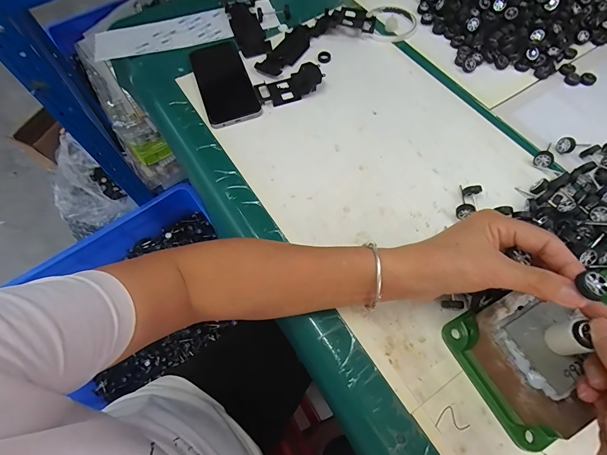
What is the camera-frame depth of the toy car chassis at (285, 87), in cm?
47.1
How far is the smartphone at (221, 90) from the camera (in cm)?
48.6
